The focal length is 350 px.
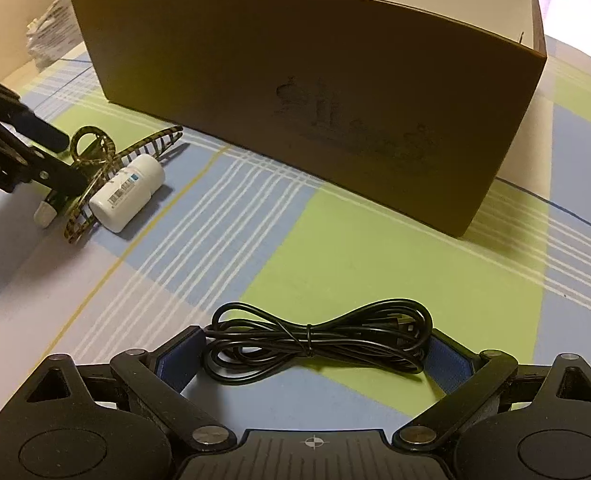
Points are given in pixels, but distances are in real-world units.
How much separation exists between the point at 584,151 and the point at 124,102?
0.425m

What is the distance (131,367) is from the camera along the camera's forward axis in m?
0.080

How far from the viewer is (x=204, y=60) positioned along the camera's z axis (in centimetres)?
18.8

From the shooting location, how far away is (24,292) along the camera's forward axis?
0.175 metres

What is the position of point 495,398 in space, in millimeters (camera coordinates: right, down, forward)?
(47, 37, 68)

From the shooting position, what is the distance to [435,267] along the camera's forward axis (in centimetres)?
17.6

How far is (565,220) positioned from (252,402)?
227mm

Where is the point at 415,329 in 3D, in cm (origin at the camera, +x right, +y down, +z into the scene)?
(4.4, 3.3, 12.2)

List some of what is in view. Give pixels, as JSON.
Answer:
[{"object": "bundled black cable", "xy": [315, 342]}]

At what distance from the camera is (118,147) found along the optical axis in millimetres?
250

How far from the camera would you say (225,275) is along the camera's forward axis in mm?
179

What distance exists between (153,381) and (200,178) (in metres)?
0.166

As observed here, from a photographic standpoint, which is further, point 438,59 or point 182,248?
point 182,248

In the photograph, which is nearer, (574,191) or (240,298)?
(240,298)

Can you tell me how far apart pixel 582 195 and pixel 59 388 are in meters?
0.320

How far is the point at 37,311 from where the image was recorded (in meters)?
0.168

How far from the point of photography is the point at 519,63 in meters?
0.098

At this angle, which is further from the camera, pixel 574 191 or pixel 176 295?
pixel 574 191
